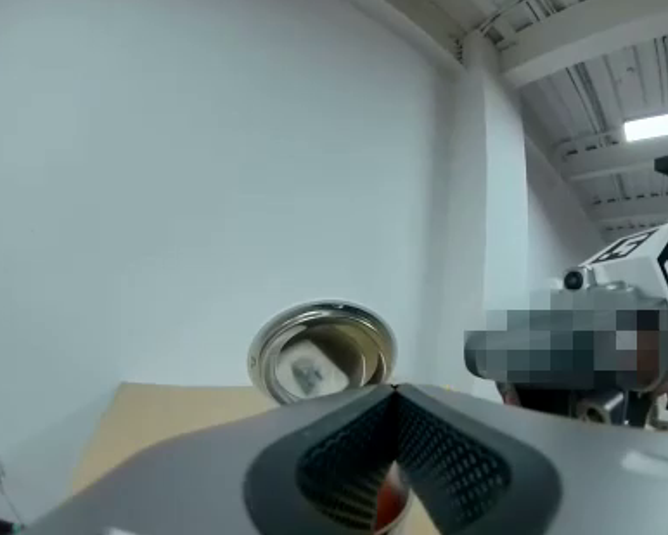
The spot at [355, 231] lies at roughly 1012 mm from the camera.
The camera is separated from the spot at [168, 215] by 737 mm.
Of the spot at [295, 90] and the spot at [552, 154], the more remote from the camera is the spot at [552, 154].
The z-distance from the camera to the spot at [293, 229] is 907 mm.
distance from the spot at [355, 231] to the spot at [168, 215] is roughly 648 mm
The distance from the camera to the spot at [603, 123] is 1372 mm.
The photo places the spot at [597, 135] at a depth of 1508 mm.
Measured in 3D, the distance from the spot at [295, 90] to the spot at [293, 229] is 529 mm.
